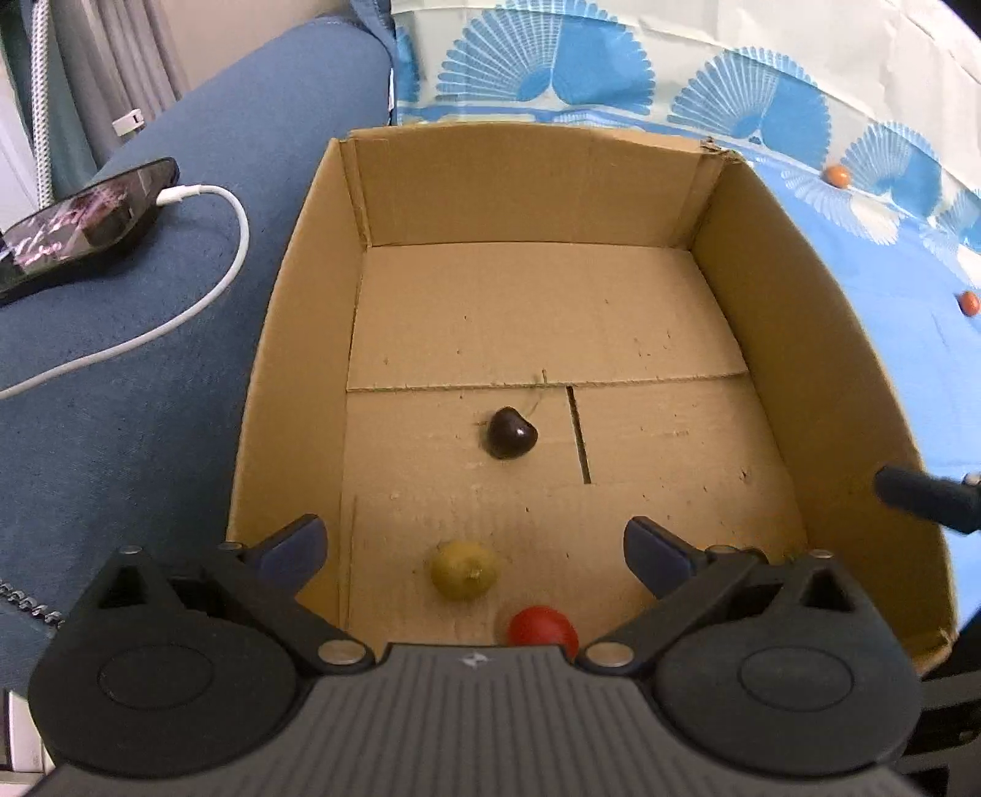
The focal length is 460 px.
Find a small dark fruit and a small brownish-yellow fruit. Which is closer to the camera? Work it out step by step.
Small dark fruit: pixel (512, 435), depth: about 23.2 cm
Small brownish-yellow fruit: pixel (465, 568), depth: about 19.9 cm
Compare the depths: 19.9 < 23.2
Closer to the camera: small brownish-yellow fruit
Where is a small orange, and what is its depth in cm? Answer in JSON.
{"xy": [835, 175], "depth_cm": 44.4}
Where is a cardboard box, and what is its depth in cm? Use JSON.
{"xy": [628, 283], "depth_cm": 30.8}
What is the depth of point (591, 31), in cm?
38.4
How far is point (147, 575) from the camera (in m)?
0.070
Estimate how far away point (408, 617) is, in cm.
19.9
